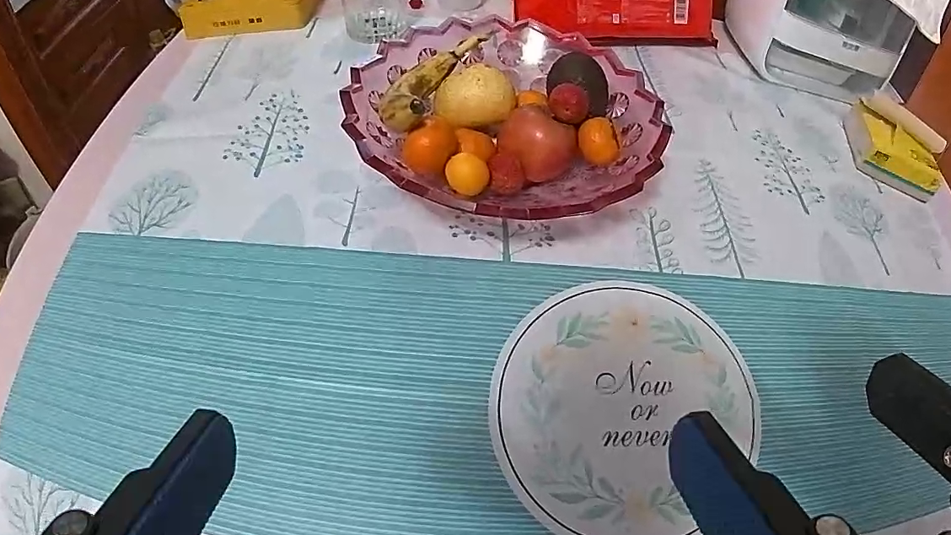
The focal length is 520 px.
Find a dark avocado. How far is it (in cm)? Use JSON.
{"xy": [579, 81], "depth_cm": 42.2}
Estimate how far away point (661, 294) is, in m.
0.384
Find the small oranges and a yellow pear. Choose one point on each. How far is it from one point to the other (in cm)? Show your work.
Small oranges: at (467, 172), depth ≈ 39.2 cm
Yellow pear: at (474, 92), depth ≈ 42.1 cm
Difference in the image plane ≈ 7.6 cm
Depth difference = 42.1 - 39.2 = 2.9 cm
Straight-line distance = sqrt(difference in the image plane^2 + depth difference^2) = sqrt(7.6^2 + 2.9^2) = 8.1 cm
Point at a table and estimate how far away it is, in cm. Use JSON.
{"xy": [54, 220], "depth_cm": 42.1}
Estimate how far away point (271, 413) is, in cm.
32.6
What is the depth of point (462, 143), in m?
0.414
